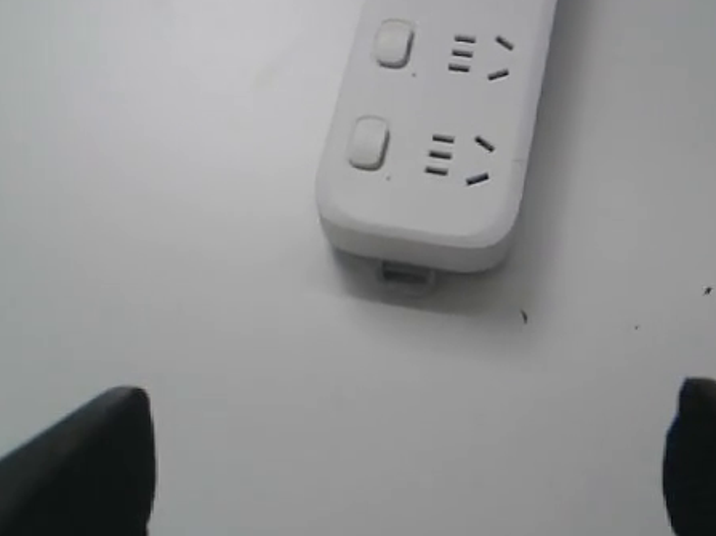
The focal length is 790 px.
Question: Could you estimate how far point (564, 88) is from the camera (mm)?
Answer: about 308 mm

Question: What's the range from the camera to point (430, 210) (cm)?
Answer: about 26.3 cm

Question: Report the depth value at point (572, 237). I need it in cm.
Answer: about 28.5 cm

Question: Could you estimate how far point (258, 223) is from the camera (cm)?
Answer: about 30.1 cm

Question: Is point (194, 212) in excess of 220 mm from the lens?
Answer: yes

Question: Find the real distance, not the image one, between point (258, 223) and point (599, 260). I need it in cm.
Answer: about 12.7 cm

